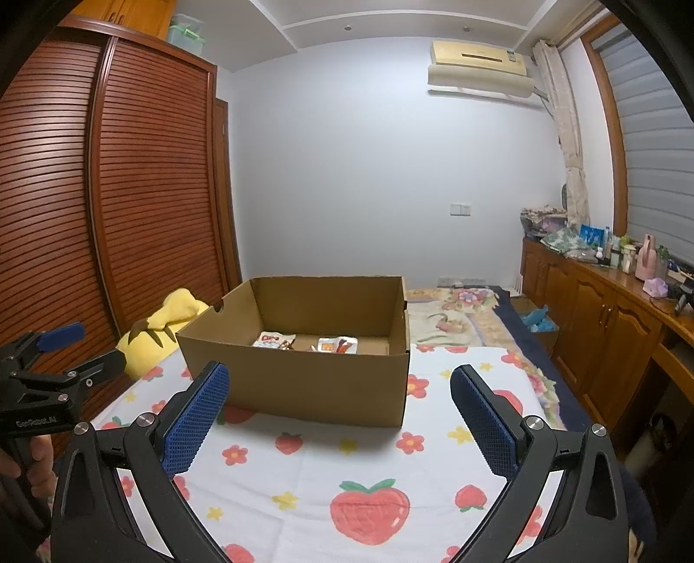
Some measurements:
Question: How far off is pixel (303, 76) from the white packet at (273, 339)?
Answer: 7.6 ft

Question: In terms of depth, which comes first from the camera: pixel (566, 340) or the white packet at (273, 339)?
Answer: The white packet at (273, 339)

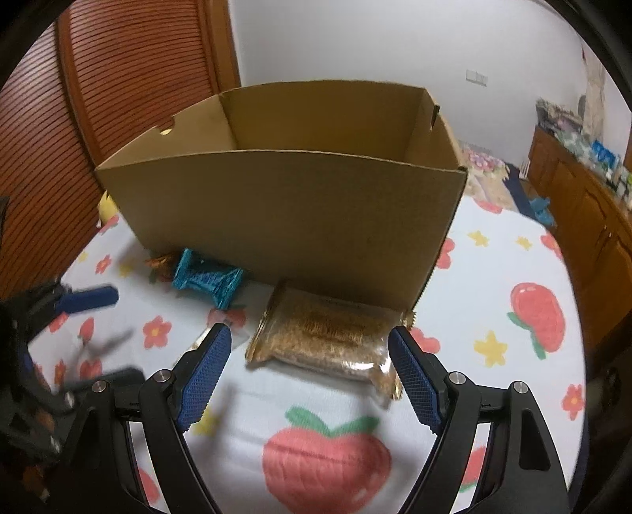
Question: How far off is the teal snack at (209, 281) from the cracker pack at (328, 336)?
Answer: 0.4 ft

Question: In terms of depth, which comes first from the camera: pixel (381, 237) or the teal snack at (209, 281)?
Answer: Pixel (381, 237)

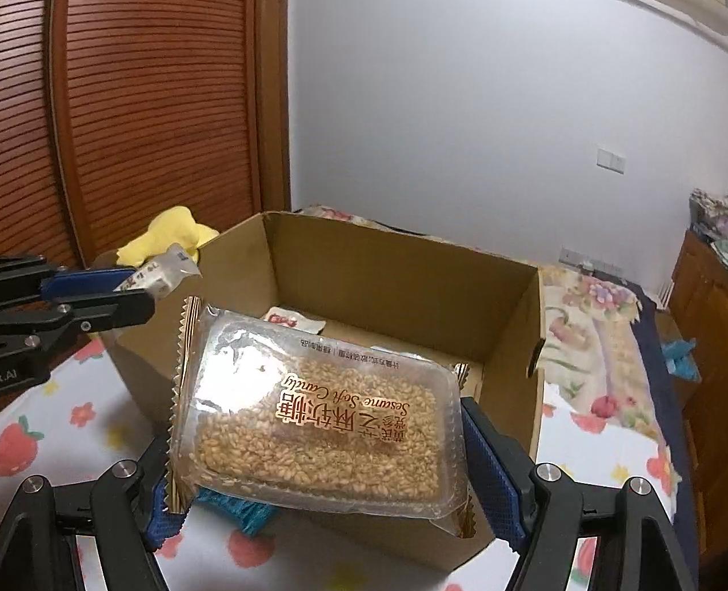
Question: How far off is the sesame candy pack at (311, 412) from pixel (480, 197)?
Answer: 6.7 ft

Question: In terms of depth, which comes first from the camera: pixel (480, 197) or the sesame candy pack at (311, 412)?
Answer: The sesame candy pack at (311, 412)

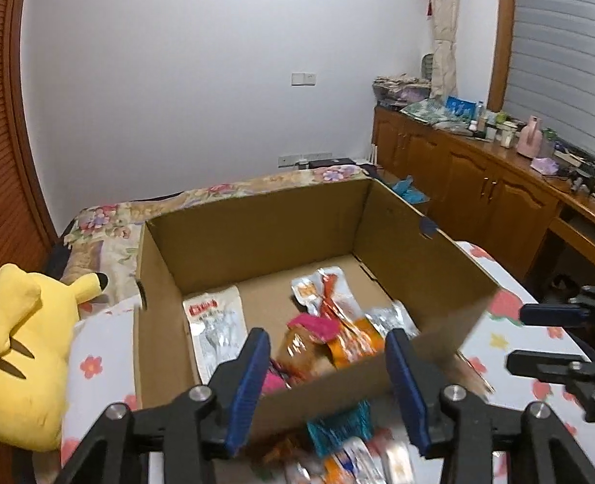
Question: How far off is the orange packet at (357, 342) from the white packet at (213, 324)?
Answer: 0.6 ft

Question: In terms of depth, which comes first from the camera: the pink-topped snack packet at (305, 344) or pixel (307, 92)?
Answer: The pink-topped snack packet at (305, 344)

